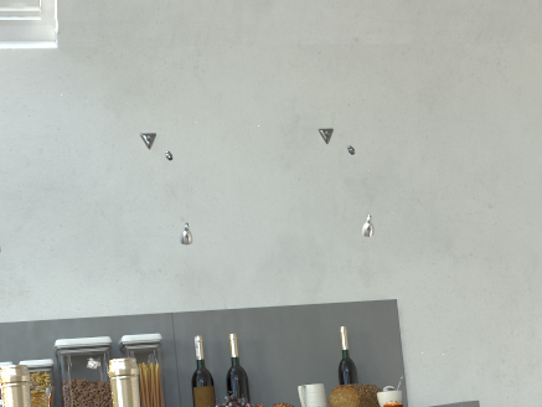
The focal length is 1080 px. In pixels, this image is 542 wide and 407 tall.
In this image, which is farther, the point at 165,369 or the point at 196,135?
the point at 196,135

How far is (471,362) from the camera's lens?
3.69 metres

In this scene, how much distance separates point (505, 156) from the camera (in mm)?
3901

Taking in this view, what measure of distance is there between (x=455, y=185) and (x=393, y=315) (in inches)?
20.5

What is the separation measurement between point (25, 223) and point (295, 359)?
3.18 ft

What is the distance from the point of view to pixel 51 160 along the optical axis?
3519 millimetres

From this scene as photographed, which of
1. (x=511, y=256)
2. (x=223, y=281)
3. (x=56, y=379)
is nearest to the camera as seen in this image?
(x=56, y=379)

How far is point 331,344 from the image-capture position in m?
3.58

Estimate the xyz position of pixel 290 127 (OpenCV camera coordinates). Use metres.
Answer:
(0.07, -0.25, 3.74)

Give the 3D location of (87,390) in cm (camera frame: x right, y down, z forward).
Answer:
(-56, 56, 324)

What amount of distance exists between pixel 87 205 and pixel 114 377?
2291 mm

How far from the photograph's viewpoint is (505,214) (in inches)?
152

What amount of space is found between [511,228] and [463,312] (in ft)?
1.15

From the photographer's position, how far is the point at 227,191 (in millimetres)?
3634

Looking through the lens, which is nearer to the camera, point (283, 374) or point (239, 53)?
point (283, 374)

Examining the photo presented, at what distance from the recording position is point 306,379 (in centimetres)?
353

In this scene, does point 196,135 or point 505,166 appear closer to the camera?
point 196,135

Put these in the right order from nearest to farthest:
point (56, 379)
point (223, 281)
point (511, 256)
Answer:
point (56, 379) → point (223, 281) → point (511, 256)

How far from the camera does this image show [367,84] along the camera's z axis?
3.84 m

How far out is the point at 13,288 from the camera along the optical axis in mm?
3390

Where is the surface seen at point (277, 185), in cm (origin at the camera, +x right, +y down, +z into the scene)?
(3, -6, 368)

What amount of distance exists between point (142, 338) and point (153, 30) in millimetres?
1028

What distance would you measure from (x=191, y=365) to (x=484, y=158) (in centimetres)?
128
